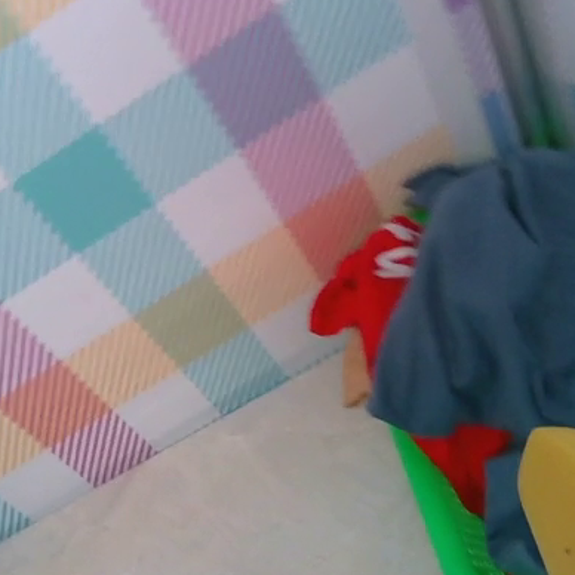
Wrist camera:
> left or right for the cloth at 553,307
Right
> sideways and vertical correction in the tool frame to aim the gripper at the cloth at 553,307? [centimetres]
19.6 centimetres right and 12.0 centimetres down
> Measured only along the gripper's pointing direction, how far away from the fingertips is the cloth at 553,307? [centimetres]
Around 23.3 centimetres
